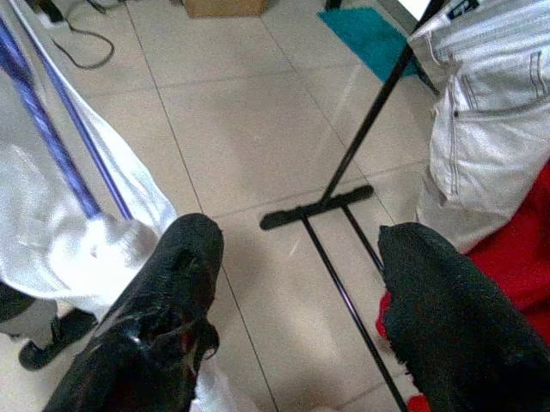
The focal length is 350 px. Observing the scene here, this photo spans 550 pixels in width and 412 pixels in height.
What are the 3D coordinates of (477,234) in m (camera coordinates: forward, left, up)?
(0.483, -0.285, -0.047)

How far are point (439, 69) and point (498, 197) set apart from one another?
7.11 inches

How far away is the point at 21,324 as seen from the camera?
52.4 centimetres

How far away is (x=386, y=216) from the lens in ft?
3.59

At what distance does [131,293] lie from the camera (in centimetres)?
6.6

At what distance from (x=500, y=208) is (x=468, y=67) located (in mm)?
173

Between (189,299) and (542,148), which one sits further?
(542,148)

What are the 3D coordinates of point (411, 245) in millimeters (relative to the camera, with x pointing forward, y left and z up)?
(87, -34, -11)

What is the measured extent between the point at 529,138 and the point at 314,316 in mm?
651

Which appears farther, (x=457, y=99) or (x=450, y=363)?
(x=457, y=99)

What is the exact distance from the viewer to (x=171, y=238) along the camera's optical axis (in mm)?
84

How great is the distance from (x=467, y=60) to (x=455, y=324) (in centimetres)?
41.0

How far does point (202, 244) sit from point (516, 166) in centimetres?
41.1

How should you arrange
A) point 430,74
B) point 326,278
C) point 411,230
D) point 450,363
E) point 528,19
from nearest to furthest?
point 450,363 → point 411,230 → point 528,19 → point 430,74 → point 326,278

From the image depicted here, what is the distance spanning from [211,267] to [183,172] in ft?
3.32

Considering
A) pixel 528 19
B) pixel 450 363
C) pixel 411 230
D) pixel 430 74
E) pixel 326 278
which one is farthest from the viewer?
pixel 326 278

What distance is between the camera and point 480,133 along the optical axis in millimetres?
393

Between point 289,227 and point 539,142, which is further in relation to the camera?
point 289,227

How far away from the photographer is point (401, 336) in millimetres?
82

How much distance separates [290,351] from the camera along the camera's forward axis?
2.703 ft

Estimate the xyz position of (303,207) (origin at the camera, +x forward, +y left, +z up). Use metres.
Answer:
(1.035, -0.085, -0.017)

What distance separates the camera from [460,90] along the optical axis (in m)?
0.41

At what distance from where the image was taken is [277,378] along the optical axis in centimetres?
79.2
